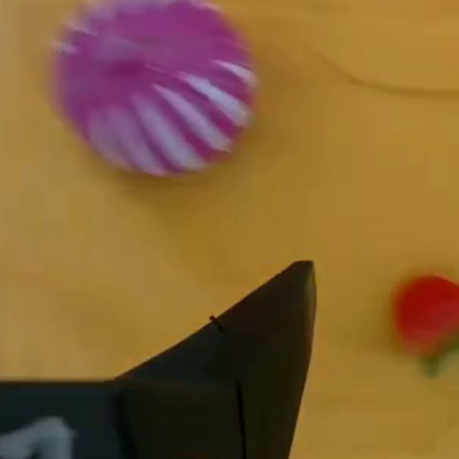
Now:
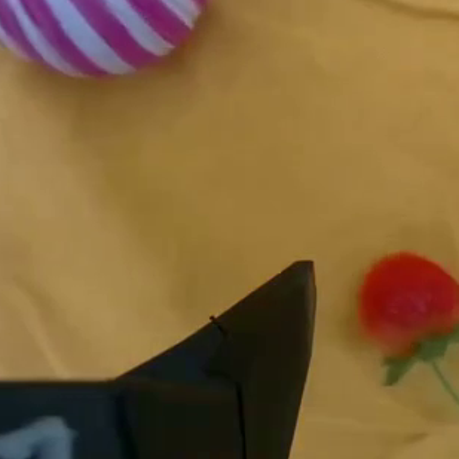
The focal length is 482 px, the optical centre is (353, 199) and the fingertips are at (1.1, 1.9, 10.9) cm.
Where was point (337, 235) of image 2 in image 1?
[369, 265]
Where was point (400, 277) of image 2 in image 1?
[423, 292]
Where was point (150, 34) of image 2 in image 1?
[217, 138]
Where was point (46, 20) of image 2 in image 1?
[143, 138]
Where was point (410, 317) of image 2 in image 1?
[435, 322]
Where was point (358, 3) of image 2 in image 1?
[361, 91]
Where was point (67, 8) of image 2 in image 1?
[160, 129]
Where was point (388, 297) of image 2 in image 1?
[416, 308]
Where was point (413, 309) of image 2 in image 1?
[437, 316]
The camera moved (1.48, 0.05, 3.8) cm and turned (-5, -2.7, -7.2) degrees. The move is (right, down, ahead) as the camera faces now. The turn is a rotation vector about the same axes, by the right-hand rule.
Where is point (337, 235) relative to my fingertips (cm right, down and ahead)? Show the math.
In image 1: (369, 265)
Lens distortion: small
Corrected for the turn = (369, 265) rotated by (5, 2.7, 7.2) degrees = (386, 226)
Disparity in x = 386 - 337 = 49 px
Pixels from centre = 386 - 353 = 33 px
Depth = (focal length * move right - pixels from centre * move ahead) / disparity = (482 * 1.48 - 33 * 3.8) / 49 = (713.36 - 125.4) / 49 = 587.96 / 49 = 12.0 cm
Right of the camera = (x - centre x) * depth / focal length = (337 - 353) * 12.0 / 482 = -0.4 cm
Down from the camera = (y - centre y) * depth / focal length = (235 - 199) * 12.0 / 482 = 0.9 cm
Offset = (right, down, depth) - fingertips = (-0.4, 0.9, 12.0) - (1.1, 1.9, 10.9) = (-1.5, -1.0, 1.1) cm
Would the fingertips close on that exact spot? maybe
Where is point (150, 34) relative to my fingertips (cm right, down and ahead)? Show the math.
In image 1: (217, 138)
Lens distortion: small
Corrected for the turn = (217, 138) rotated by (5, 2.7, 7.2) degrees = (251, 80)
Disparity in x = 251 - 150 = 101 px
Pixels from centre = 251 - 353 = -102 px
Depth = (focal length * move right - pixels from centre * move ahead) / disparity = (482 * 1.48 - (-102) * 3.8) / 101 = (713.36 - (-387.6)) / 101 = 1100.96 / 101 = 10.9 cm
Right of the camera = (x - centre x) * depth / focal length = (150 - 353) * 10.9 / 482 = -4.6 cm
Down from the camera = (y - centre y) * depth / focal length = (34 - 199) * 10.9 / 482 = -3.7 cm
Offset = (right, down, depth) - fingertips = (-4.6, -3.7, 10.9) - (1.1, 1.9, 10.9) = (-5.7, -5.6, 0.0) cm
Would the fingertips close on that exact spot? no
